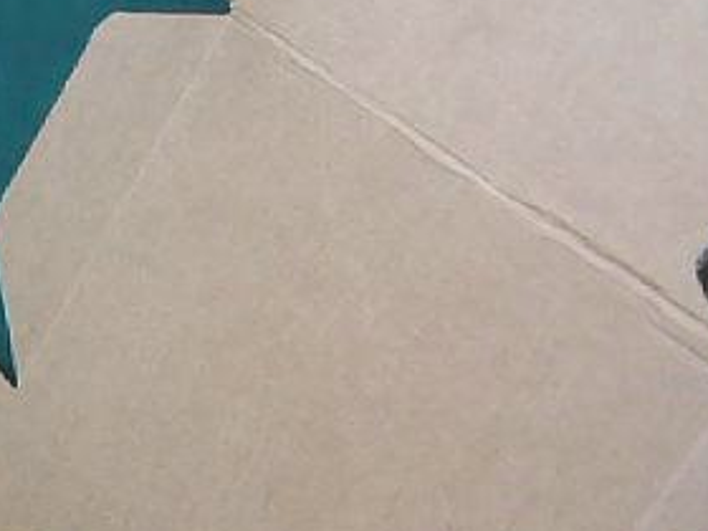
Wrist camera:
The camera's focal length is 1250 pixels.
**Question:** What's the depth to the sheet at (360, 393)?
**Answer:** Depth: 39.7 centimetres.

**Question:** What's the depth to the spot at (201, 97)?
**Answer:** Depth: 50.0 centimetres.

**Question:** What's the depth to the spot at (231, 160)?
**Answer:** Depth: 47.6 centimetres.

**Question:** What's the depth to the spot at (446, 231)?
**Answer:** Depth: 39.3 centimetres.

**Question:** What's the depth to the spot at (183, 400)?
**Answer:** Depth: 45.1 centimetres.

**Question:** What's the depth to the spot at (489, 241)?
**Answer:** Depth: 38.1 centimetres.

